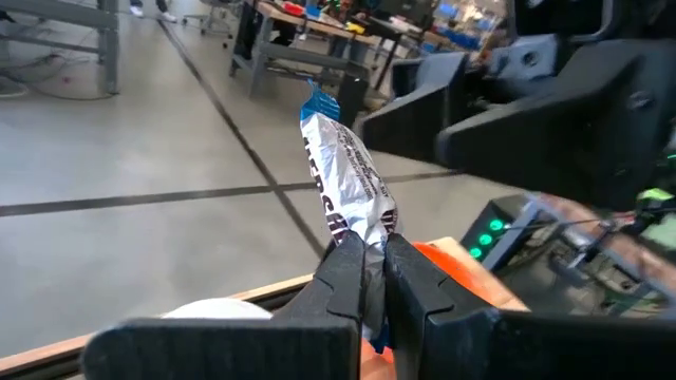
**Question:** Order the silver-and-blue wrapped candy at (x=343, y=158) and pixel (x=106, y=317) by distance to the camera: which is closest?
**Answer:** silver-and-blue wrapped candy at (x=343, y=158)

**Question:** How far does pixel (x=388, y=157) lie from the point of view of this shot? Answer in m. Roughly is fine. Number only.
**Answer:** 3.4

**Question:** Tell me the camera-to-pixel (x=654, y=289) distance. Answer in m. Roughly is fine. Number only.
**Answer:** 1.2

